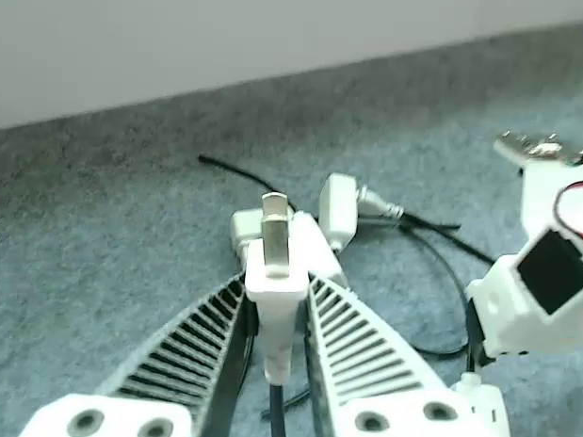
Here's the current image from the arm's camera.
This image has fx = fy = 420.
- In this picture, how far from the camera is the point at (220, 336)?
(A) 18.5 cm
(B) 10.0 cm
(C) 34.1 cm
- B
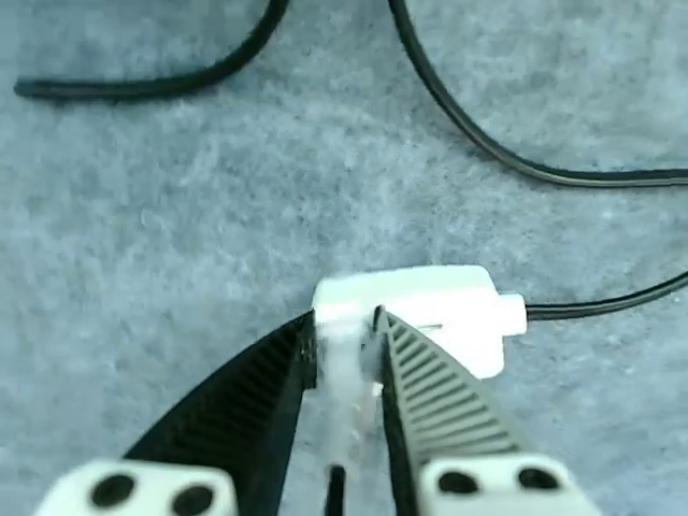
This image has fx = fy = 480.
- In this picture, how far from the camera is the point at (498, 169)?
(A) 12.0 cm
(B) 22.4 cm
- A
